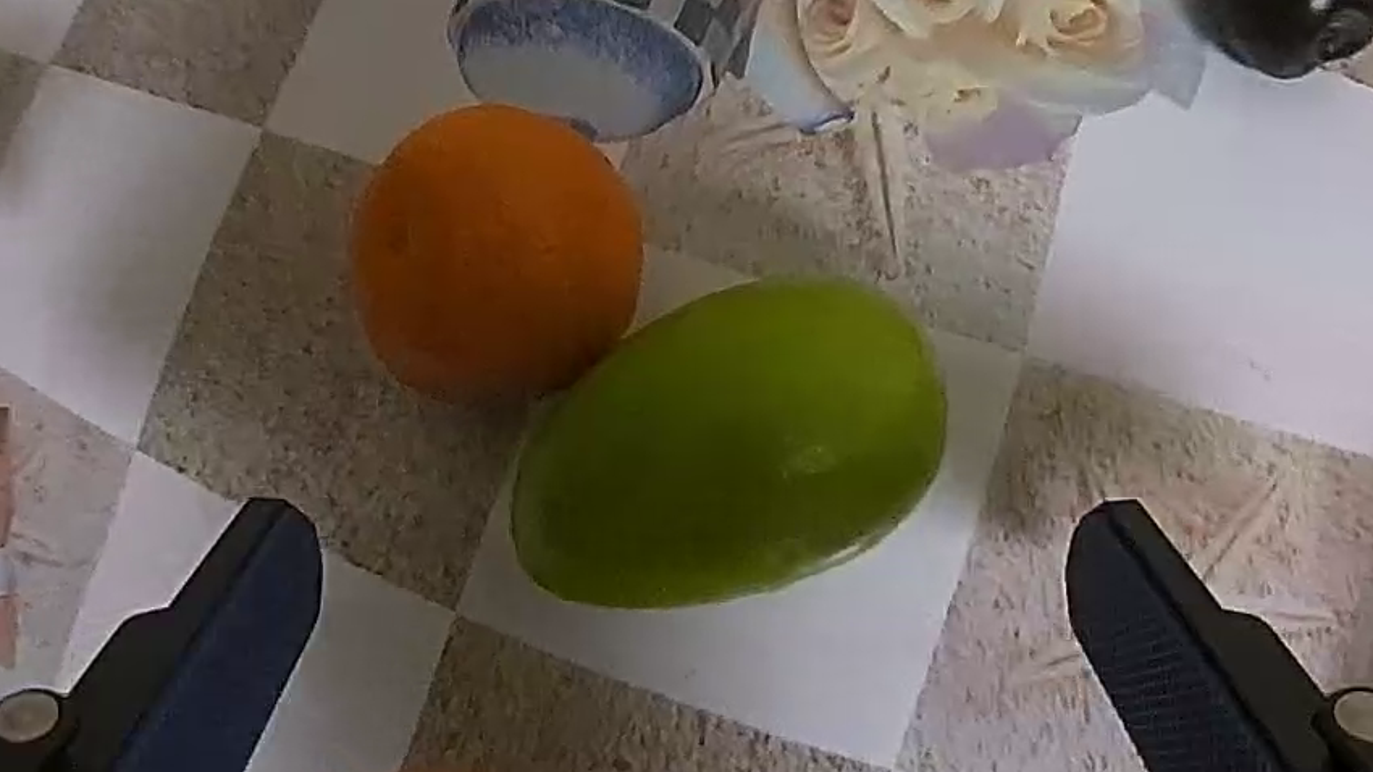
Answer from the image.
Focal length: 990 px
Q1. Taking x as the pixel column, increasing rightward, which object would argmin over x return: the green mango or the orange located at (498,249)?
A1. The orange

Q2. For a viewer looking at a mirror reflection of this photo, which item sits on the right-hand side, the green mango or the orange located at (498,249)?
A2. The orange

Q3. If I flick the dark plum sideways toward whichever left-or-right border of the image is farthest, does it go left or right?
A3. Left

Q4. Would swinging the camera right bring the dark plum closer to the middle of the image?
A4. Yes

